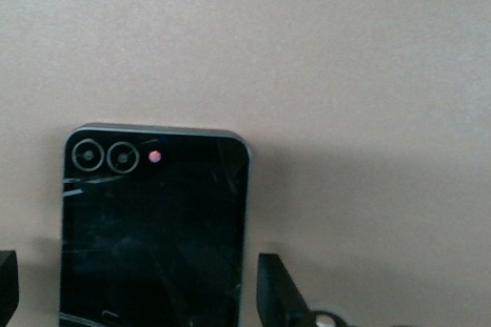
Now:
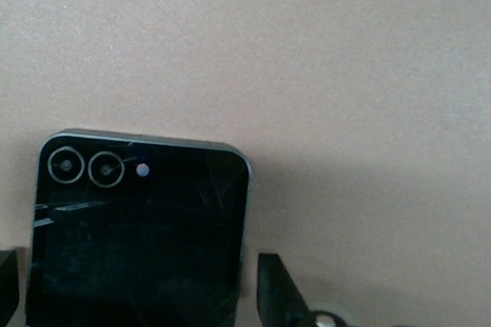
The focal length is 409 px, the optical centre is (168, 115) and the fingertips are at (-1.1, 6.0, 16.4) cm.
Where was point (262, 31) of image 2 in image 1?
[258, 27]
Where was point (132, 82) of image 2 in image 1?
[142, 79]
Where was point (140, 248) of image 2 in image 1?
[155, 225]
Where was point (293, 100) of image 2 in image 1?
[288, 89]
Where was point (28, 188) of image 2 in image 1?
[56, 177]
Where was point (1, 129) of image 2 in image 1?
[30, 126]
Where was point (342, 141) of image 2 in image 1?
[336, 124]
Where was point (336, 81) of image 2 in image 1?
[327, 70]
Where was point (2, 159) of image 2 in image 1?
[32, 152]
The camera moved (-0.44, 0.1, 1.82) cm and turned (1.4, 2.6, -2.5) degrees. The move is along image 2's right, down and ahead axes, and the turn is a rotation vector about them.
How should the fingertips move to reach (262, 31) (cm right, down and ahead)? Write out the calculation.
In image 1: (258, 27)
Lens distortion: small
With the camera's turn undone = (258, 27) rotated by (-1.4, -2.6, 2.5) degrees = (242, 42)
Disparity in x = 242 − 262 = -20 px
Pixels from centre = 242 − 168 = 74 px
Depth = (focal length × move right − pixels from centre × move ahead) / disparity = (409 × (-0.44) − 74 × 1.82) / (-20) = (-179.96 − 134.68) / (-20) = -314.64 / (-20) = 15.7 cm
Right of the camera = (x − centre x) × depth / focal length = (262 − 168) × 15.7 / 409 = 3.6 cm
Down from the camera = (y − centre y) × depth / focal length = (31 − 115) × 15.7 / 409 = -3.2 cm
From the fingertips = (right, down, depth) − fingertips = (3.6, -3.2, 15.7) − (-1.1, 6.0, 16.4) = (4.7, -9.2, -0.7) cm
Between the fingers? no
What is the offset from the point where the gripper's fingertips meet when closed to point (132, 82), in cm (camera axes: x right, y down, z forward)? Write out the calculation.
In image 1: (142, 79)
Lens distortion: small
With the camera's turn undone = (142, 79) rotated by (-1.4, -2.6, 2.5) degrees = (125, 87)
Disparity in x = 125 − 132 = -7 px, too small to triangulate
Estimated depth ≈ 15.1 cm
Right of the camera = (x − centre x) × depth / focal length = (132 − 168) × 15.1 / 409 = -1.3 cm
Down from the camera = (y − centre y) × depth / focal length = (82 − 115) × 15.1 / 409 = -1.2 cm
From the fingertips = (right, down, depth) − fingertips = (-1.3, -1.2, 15.1) − (-1.1, 6.0, 16.4) = (-0.2, -7.2, -1.3) cm
Between the fingers? no
